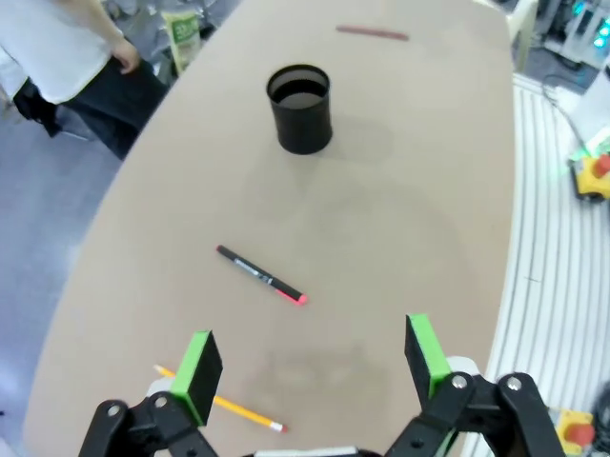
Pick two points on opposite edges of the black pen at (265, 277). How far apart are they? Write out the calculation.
Actual span ≈ 13.3 cm
Opposite edges: (218, 246), (304, 302)
Span in pixels = √((304 - 218)² + (302 - 246)²) = 103 px
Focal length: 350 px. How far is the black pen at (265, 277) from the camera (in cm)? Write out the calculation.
Distance from the camera = focal length · actual span / span in pixels = 350 · 13.3 / 103 = 45.2 cm
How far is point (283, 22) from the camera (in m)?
0.614
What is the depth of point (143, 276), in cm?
44.4
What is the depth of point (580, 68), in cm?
174.8
